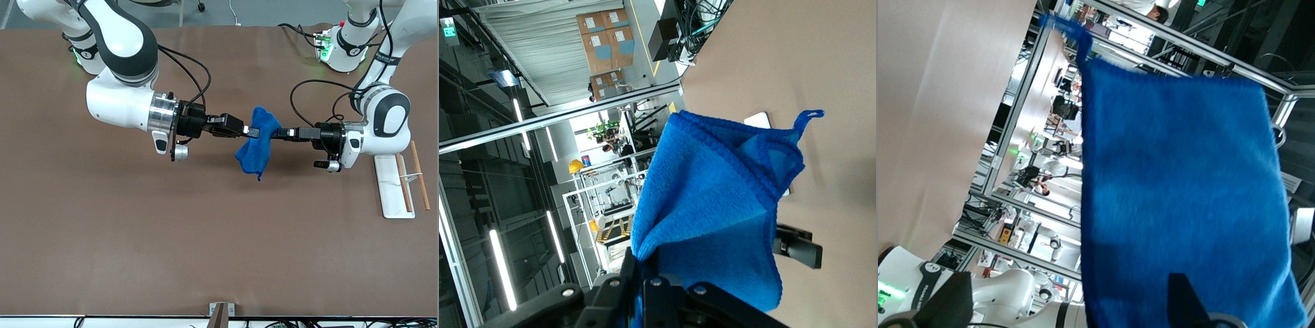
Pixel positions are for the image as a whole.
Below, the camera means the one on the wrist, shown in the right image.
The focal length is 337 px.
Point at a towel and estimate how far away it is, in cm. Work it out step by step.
Position in the image: (1184, 213)
Opposite edges: (1081, 197), (1281, 172)
Apparent size = √((1281 − 1081)² + (197 − 172)²) = 202 px
Actual size ≈ 11.3 cm
Depth = focal length × actual size / apparent size = 337 × 11.3 / 202 = 18.9 cm
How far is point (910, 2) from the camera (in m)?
0.53
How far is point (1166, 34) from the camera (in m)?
1.32
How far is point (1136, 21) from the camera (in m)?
1.31
